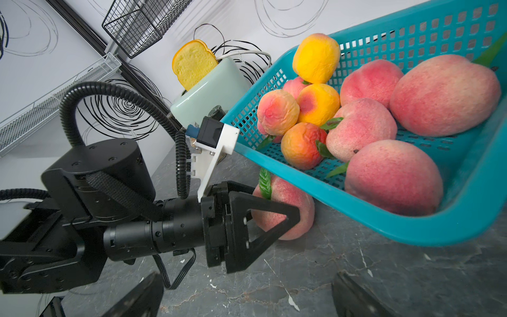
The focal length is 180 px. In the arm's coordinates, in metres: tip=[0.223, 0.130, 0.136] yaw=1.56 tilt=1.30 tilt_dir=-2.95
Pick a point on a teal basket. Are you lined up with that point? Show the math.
Teal basket: pixel (437, 28)
Spot straight below the gripper: (331, 297)
Gap right in the picture ≈ 0.210 m
Gap up in the picture ≈ 0.217 m
Picture right, in the arm's axes = (cos(yaw), sin(yaw)) = (cos(1.56), sin(1.56)) = (0.011, 1.000)
Picture up, in the arm's axes = (-sin(yaw), cos(yaw)) = (-1.000, 0.011)
Move = gap right · picture right + gap up · picture up = 0.210 · (0.011, 1.000) + 0.217 · (-1.000, 0.011) = (-0.215, 0.212) m
Goal = tip + move = (0.223, 0.130) + (-0.215, 0.212) = (0.008, 0.342) m
Distance to move = √((-0.215)² + 0.212²) = 0.302 m
Lined up (within 0.02 m)? 0.302 ≥ 0.02, so no
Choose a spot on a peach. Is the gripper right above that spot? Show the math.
Peach: pixel (393, 177)
Spot straight below the gripper: (331, 297)
Gap right in the picture ≈ 0.089 m
Gap up in the picture ≈ 0.060 m
Picture right, in the arm's axes = (cos(yaw), sin(yaw)) = (cos(1.56), sin(1.56)) = (0.011, 1.000)
Picture up, in the arm's axes = (-sin(yaw), cos(yaw)) = (-1.000, 0.011)
Move = gap right · picture right + gap up · picture up = 0.089 · (0.011, 1.000) + 0.060 · (-1.000, 0.011) = (-0.059, 0.090) m
Goal = tip + move = (0.223, 0.130) + (-0.059, 0.090) = (0.164, 0.220) m
Distance to move = √((-0.059)² + 0.090²) = 0.108 m
Lined up (within 0.02 m)? 0.108 ≥ 0.02, so no
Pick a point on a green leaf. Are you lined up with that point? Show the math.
Green leaf: pixel (266, 180)
Spot straight below the gripper: (331, 297)
Gap right in the picture ≈ -0.025 m
Gap up in the picture ≈ 0.106 m
Picture right, in the arm's axes = (cos(yaw), sin(yaw)) = (cos(1.56), sin(1.56)) = (0.011, 1.000)
Picture up, in the arm's axes = (-sin(yaw), cos(yaw)) = (-1.000, 0.011)
Move = gap right · picture right + gap up · picture up = -0.025 · (0.011, 1.000) + 0.106 · (-1.000, 0.011) = (-0.106, -0.024) m
Goal = tip + move = (0.223, 0.130) + (-0.106, -0.024) = (0.117, 0.106) m
Distance to move = √((-0.106)² + (-0.024)²) = 0.109 m
Lined up (within 0.02 m)? 0.109 ≥ 0.02, so no
